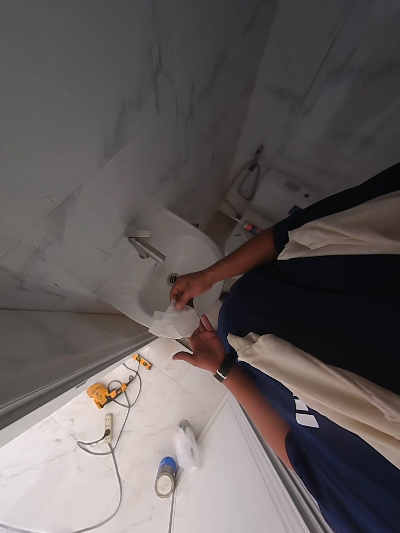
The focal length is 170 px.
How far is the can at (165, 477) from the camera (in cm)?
103.1
